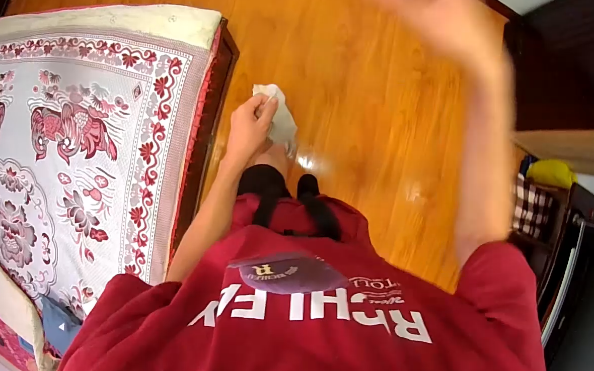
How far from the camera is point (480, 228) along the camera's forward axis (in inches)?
12.65

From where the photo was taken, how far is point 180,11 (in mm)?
862

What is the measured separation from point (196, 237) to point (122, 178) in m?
0.702

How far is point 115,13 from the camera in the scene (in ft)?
2.735

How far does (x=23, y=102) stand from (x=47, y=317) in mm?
913

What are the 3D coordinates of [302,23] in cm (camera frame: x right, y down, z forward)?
(4.0, -75.1, 129.1)

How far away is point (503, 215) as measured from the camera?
30.7cm

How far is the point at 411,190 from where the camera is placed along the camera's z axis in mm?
1425

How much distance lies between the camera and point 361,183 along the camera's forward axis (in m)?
1.420

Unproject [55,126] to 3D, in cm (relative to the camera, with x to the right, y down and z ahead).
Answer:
(-91.5, -25.0, 90.5)

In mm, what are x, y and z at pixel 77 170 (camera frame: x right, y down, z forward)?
(-813, -72, 937)

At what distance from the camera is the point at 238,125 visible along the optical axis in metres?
0.509

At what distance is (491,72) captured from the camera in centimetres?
24.0

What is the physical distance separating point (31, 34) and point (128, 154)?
2.408 feet

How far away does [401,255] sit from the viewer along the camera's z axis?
147.5 cm
